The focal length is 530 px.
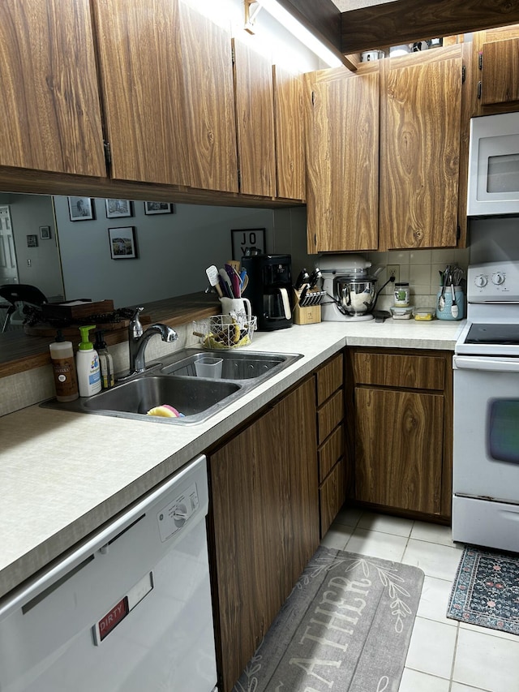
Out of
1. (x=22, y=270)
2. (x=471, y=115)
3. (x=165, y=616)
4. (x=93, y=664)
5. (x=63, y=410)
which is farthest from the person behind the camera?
(x=471, y=115)

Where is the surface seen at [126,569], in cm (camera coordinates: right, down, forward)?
(-26, 44, 103)

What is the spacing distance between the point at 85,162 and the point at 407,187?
169 cm

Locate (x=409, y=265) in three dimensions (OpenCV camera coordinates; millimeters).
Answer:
(817, -438, 2873)

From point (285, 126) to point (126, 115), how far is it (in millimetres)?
1207

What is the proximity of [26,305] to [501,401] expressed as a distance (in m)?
1.89

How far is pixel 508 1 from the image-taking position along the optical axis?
2.12 metres

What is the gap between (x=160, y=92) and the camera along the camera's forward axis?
5.22 feet

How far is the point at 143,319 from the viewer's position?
2.03 metres

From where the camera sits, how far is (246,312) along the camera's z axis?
2.38 m

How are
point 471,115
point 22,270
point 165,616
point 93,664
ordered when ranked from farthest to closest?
point 471,115
point 22,270
point 165,616
point 93,664

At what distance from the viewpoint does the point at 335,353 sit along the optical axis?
2324mm

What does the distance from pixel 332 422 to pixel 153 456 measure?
1276 mm

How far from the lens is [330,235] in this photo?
272 centimetres

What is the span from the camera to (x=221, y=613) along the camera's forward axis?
143cm

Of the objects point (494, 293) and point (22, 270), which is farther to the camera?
point (494, 293)

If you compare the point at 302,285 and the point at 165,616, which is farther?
the point at 302,285

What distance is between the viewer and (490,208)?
2326mm

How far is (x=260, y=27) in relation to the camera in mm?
2502

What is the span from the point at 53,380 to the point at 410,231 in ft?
5.86

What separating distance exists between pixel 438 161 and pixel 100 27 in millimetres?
1656

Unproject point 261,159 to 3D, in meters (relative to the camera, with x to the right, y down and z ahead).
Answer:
(0.01, -0.80, 2.27)

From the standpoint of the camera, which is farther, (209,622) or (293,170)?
(293,170)
